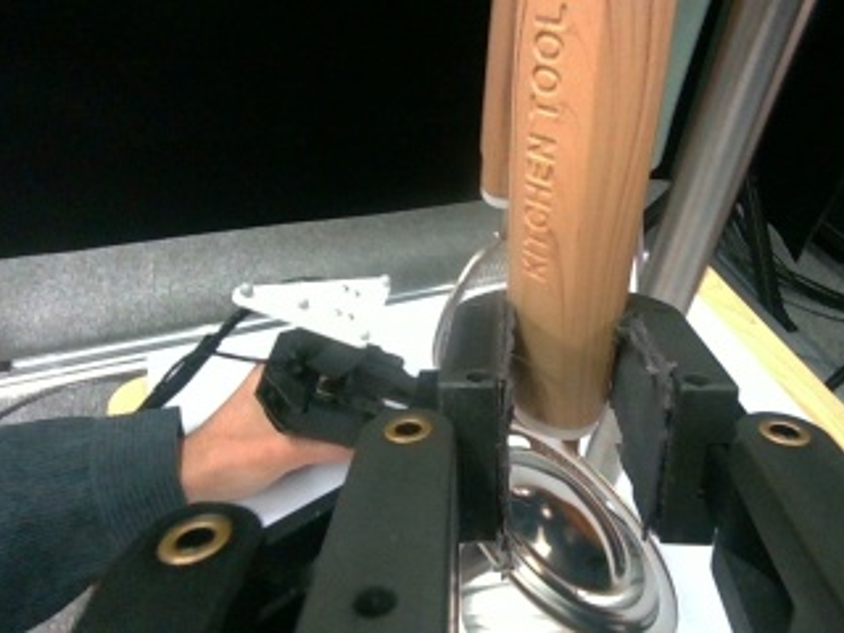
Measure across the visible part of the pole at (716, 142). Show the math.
Actual size ≈ 1.7 cm
Edges: (686, 131), (750, 156)
Apparent size = √((750 - 686)² + (156 - 131)²) = 69 px
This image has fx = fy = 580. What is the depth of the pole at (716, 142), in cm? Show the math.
Distance from the camera = focal length × actual size / apparent size = 580 × 1.7 / 69 = 14.3 cm
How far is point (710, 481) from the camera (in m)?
0.08
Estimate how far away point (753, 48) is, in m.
0.13
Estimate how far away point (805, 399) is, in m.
0.51
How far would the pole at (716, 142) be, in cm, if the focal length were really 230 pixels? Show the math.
Distance from the camera = focal length × actual size / apparent size = 230 × 1.7 / 69 = 5.7 cm
